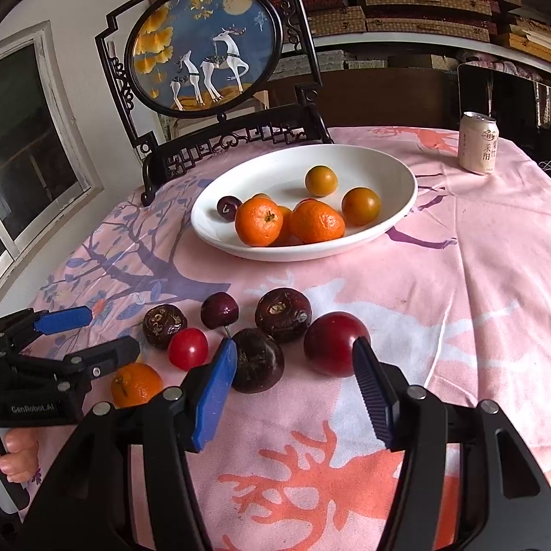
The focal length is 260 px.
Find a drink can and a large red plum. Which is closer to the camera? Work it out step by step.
Drink can: pixel (479, 142), depth ≈ 26.7 cm
Large red plum: pixel (336, 343), depth ≈ 13.7 cm
Compare the depths: 13.7 < 26.7
Closer to the camera: large red plum
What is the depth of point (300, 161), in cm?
35.9
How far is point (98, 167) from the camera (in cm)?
95.7
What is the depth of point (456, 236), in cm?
21.5
